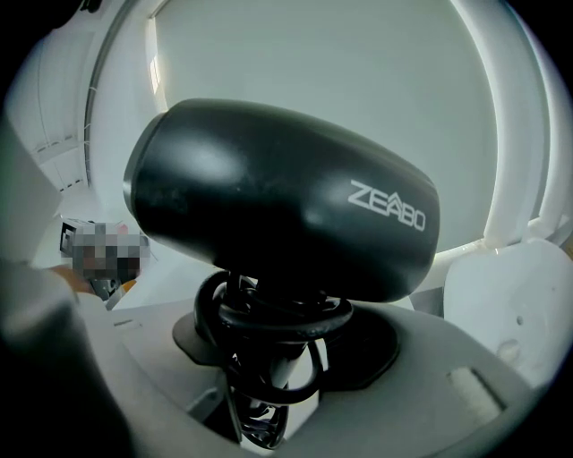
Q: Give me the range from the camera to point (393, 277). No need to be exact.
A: 0.07 m
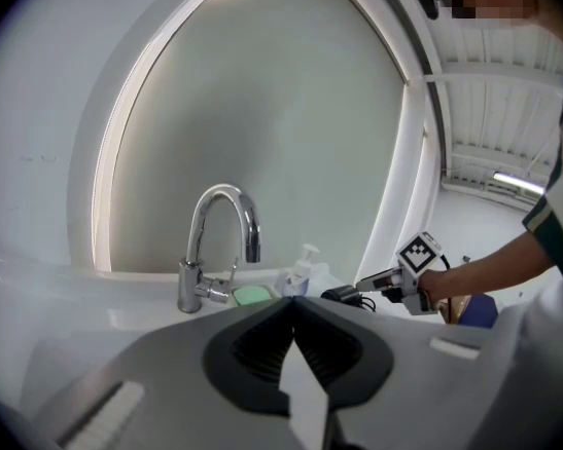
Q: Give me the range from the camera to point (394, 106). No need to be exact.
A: 0.92 m
